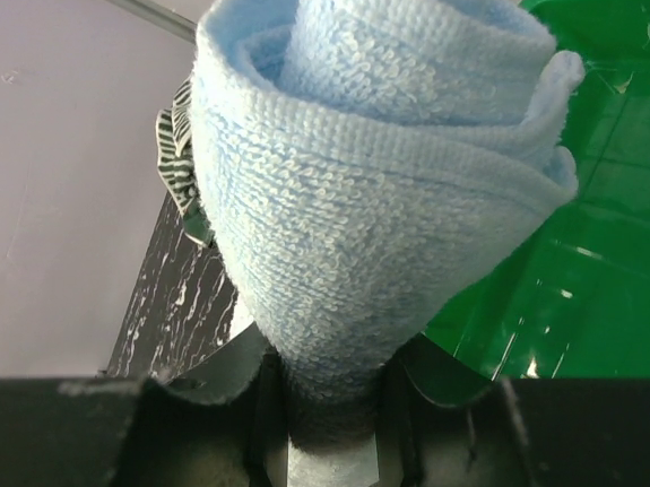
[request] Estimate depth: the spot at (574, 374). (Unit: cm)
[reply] 22.9 cm.
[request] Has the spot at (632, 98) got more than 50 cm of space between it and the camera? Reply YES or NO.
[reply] NO.
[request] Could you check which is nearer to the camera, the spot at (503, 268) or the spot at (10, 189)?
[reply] The spot at (503, 268).
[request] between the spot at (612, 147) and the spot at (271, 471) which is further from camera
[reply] The spot at (612, 147).
